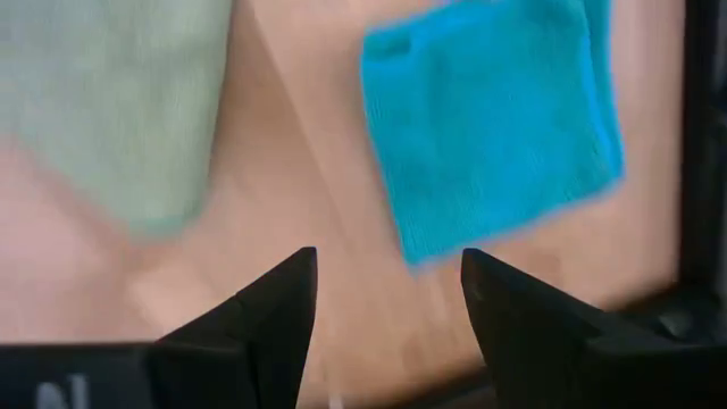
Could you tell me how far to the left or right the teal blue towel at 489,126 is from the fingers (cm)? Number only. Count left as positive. -6.2
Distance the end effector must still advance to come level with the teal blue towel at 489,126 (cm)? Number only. 11.7
